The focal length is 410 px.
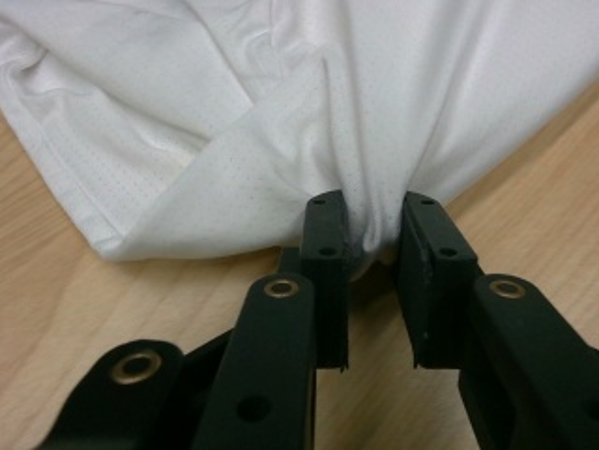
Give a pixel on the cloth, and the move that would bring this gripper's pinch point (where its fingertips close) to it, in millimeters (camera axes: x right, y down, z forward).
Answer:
[315,104], offset (-16, -35, 0)

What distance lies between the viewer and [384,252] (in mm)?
93

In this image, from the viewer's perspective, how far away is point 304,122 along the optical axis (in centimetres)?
10.8

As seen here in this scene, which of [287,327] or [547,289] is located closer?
[287,327]

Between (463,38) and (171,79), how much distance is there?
8.8 cm

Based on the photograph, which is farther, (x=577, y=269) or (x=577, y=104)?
(x=577, y=104)

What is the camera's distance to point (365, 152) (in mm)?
98

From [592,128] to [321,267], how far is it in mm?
110

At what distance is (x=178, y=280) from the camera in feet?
0.374

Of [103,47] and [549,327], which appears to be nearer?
[549,327]

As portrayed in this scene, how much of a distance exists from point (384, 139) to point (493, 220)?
0.137 feet

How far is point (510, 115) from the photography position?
0.345ft

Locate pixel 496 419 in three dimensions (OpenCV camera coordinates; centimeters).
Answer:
(3.2, 3.1, 6.2)

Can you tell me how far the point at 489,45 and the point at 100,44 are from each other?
0.122m

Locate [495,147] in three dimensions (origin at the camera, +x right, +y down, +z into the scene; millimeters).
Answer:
(52, -21, 104)

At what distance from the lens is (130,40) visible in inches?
5.41

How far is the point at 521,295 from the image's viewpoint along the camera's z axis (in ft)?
0.214

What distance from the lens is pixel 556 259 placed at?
0.105 m
